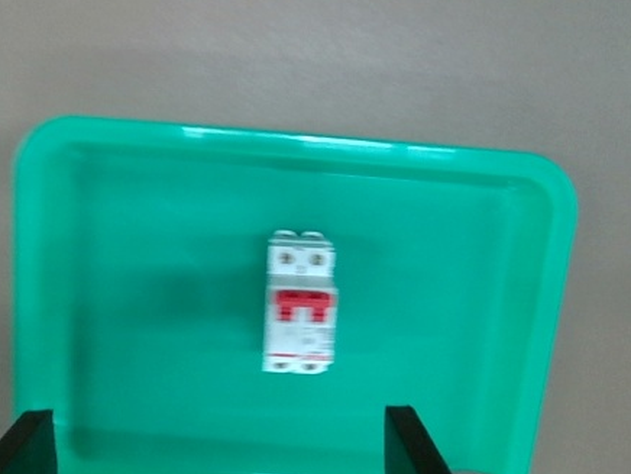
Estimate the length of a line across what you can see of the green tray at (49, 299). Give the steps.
True span: about 33.8 cm
Edge pixels: (13, 312), (551, 356)
Apparent span = sqrt((551 - 13)^2 + (356 - 312)^2) = 540 px
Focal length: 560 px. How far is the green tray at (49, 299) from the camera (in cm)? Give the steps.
Depth = focal length * true span / apparent span = 560 * 33.8 / 540 = 35.1 cm
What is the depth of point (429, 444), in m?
0.126
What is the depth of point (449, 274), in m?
0.369
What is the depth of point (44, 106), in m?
0.353
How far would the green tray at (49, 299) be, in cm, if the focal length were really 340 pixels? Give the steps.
Depth = focal length * true span / apparent span = 340 * 33.8 / 540 = 21.3 cm
